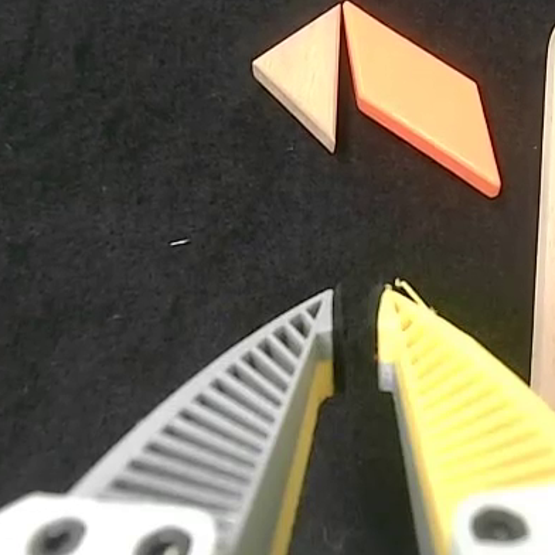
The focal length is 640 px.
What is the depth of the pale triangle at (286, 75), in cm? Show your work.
True span ≈ 2.5 cm
Edge pixels: (253, 74), (336, 78)
Span in pixels = √((336 − 253)² + (78 − 74)²) = 83 px
Distance from the camera = focal length × true span / span in pixels = 640 × 2.5 / 83 = 19.3 cm
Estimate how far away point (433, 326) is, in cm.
12.1
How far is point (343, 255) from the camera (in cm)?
17.4
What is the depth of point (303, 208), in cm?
17.8
